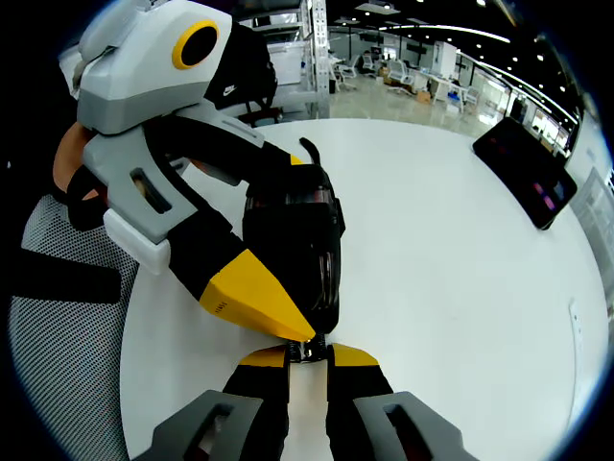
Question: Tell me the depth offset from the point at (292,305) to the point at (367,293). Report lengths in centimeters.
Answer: 7.1 cm

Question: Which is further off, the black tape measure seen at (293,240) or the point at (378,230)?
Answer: the point at (378,230)

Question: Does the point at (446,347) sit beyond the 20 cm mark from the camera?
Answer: no

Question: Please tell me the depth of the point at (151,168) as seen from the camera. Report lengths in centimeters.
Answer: 6.5 cm

